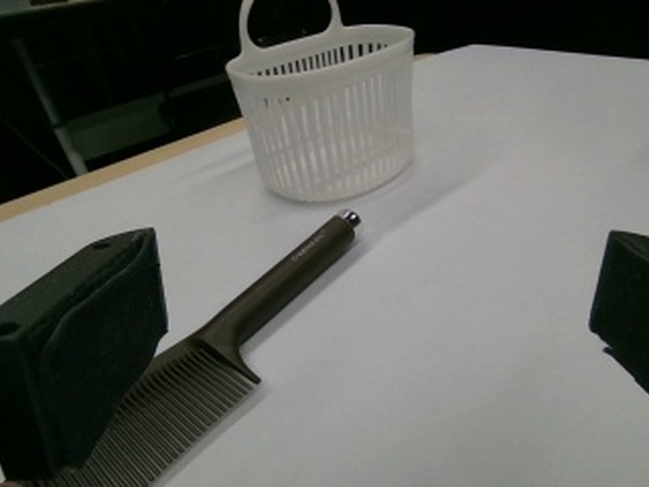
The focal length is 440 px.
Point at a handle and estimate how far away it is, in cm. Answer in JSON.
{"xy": [250, 47], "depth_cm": 31.0}
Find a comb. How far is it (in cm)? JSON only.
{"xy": [195, 382], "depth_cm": 19.1}
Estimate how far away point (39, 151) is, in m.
1.529
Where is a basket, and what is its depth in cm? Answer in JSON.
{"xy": [321, 86], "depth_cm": 26.0}
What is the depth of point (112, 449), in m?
0.169
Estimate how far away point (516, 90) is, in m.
0.474
